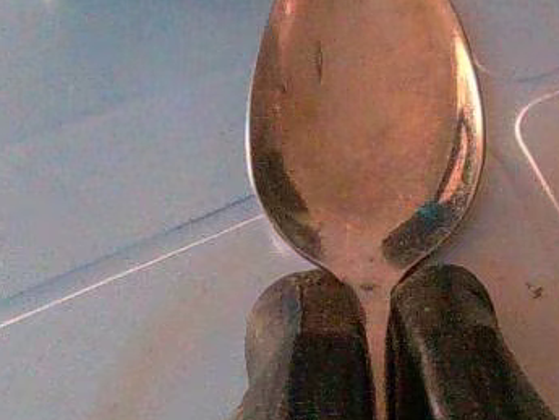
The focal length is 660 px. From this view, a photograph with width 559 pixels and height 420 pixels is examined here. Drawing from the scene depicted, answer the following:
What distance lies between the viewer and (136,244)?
4.76 inches

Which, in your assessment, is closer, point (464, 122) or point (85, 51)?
point (464, 122)

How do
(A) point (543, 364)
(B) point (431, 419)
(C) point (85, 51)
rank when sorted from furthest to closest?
(C) point (85, 51) > (A) point (543, 364) > (B) point (431, 419)

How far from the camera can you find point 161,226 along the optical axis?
12.1cm

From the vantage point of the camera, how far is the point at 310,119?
0.122m

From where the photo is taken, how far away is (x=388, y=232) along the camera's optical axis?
11.2 centimetres

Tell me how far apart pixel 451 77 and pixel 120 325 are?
0.245 feet

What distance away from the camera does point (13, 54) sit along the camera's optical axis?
16.3 centimetres

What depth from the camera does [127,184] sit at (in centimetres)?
13.0

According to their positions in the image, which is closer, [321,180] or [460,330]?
[460,330]

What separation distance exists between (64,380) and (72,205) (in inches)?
1.43

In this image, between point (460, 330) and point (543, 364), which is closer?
point (460, 330)

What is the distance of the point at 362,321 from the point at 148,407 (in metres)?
0.039

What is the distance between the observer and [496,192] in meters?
0.111

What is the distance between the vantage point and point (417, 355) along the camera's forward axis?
0.237ft

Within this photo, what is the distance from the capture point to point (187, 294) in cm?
11.2

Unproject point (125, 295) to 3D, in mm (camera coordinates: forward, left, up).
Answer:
(116, 27, -15)

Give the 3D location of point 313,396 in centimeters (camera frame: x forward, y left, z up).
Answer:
(6.5, -0.3, -1.9)

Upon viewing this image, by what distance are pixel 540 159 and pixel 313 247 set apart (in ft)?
0.138

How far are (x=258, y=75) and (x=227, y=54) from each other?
0.053 feet

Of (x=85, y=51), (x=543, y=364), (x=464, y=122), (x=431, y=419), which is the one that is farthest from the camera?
(x=85, y=51)

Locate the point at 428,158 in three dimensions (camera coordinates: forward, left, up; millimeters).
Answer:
(117, -27, 9)
